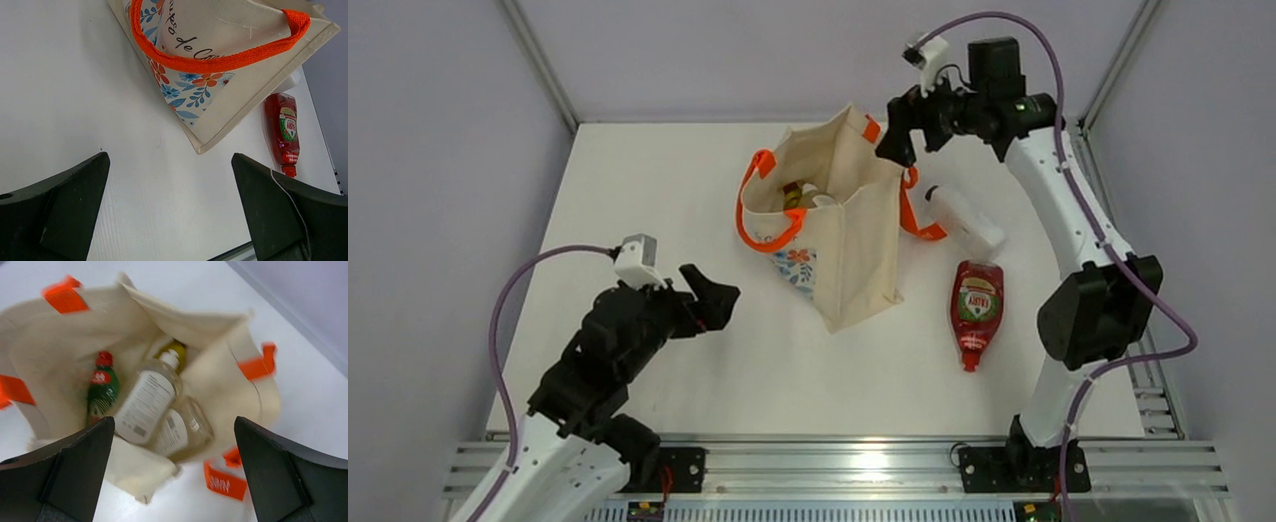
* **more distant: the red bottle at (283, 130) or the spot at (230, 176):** The red bottle at (283, 130).
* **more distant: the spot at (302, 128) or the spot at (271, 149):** The spot at (302, 128).
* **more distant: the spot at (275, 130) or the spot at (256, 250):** The spot at (275, 130).
